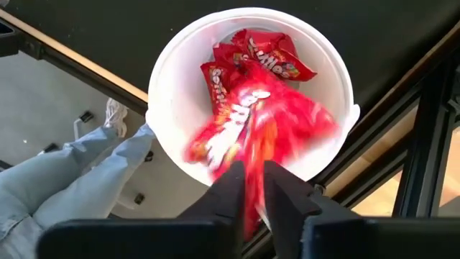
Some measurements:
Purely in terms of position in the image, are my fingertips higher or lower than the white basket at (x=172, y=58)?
lower
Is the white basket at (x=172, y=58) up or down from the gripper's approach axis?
up
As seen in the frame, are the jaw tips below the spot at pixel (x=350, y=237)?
no
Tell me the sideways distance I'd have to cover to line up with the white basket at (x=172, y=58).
5.5 centimeters left
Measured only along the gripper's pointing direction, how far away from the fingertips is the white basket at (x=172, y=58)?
7.7 centimeters
